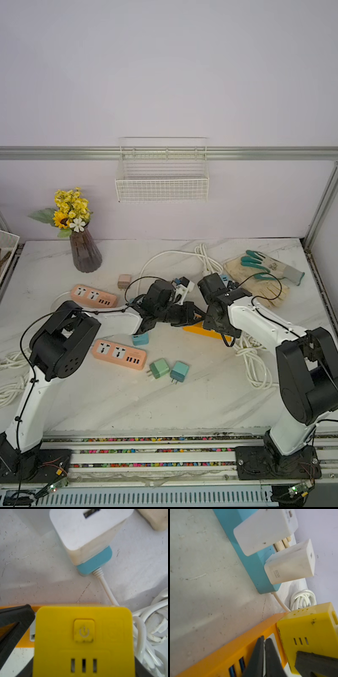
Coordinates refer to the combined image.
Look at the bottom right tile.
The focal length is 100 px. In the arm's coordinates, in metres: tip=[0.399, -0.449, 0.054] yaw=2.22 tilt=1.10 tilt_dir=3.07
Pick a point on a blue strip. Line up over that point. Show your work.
Blue strip: at (251, 564)
Where the gripper would land: (256, 641)
Offset right in the picture ≈ 0.006 m (measured in the arm's xy plane; from this camera angle, the point appears left of the landing spot)
Offset up in the picture ≈ 0.090 m
Picture right, in the arm's axes = (cos(yaw), sin(yaw)) = (cos(2.22), sin(2.22)) = (-0.605, 0.797)
Picture up, in the arm's axes = (-sin(yaw), cos(yaw)) = (-0.797, -0.605)
Move = offset right × picture right + offset up × picture up = 0.006 × (-0.605, 0.797) + 0.090 × (-0.797, -0.605) = (-0.075, -0.050) m
Target = tip + move = (0.399, -0.449) + (-0.075, -0.050) = (0.324, -0.499) m
Length of the move = √((-0.075)² + (-0.050)²) = 0.090 m
Lined up already (within 0.02 m)? 0.090 ≥ 0.02, so no
